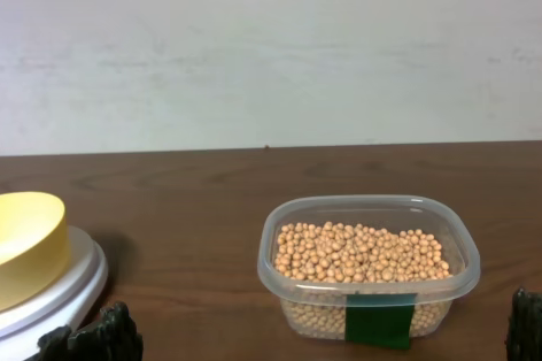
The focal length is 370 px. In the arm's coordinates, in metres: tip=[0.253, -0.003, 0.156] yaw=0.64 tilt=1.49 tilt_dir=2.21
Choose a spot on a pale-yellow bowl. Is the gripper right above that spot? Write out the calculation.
Pale-yellow bowl: at (9, 243)
Spot straight below the gripper: below the image
Error right in the image ≈ -0.276 m
Error up in the image ≈ 0.204 m
Image right, in the arm's axes = (cos(yaw), sin(yaw)) = (cos(0.64), sin(0.64)) = (0.802, 0.597)
Image up, in the arm's axes = (-sin(yaw), cos(yaw)) = (-0.597, 0.802)
Move = error right · image right + error up · image up = -0.276 · (0.802, 0.597) + 0.204 · (-0.597, 0.802) = (-0.343, -0.001) m
Target = tip + move = (0.253, -0.003) + (-0.343, -0.001) = (-0.090, -0.004) m
Length of the move = √((-0.343)² + (-0.001)²) = 0.343 m
Lined up (within 0.02 m)? 0.343 ≥ 0.02, so no
